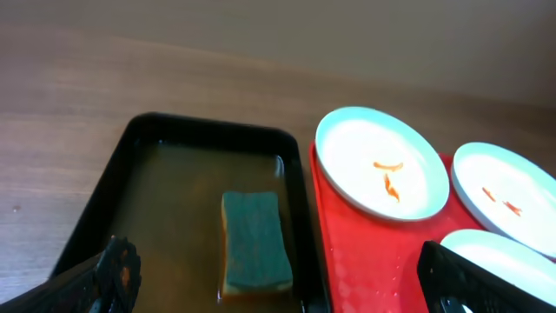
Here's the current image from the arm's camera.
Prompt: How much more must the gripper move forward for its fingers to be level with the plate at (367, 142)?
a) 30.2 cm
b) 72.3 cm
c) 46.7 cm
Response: a

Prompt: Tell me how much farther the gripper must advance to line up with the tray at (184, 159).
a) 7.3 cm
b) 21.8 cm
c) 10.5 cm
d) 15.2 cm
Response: b

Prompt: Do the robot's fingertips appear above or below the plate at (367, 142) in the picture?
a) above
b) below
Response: b

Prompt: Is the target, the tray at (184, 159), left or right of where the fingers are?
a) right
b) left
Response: b

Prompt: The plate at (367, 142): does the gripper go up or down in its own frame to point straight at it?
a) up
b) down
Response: b

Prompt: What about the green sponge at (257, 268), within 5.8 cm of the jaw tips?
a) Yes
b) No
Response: b

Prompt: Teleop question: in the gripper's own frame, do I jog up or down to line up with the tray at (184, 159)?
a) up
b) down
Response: b

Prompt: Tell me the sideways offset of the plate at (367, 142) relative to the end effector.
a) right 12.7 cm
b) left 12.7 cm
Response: a

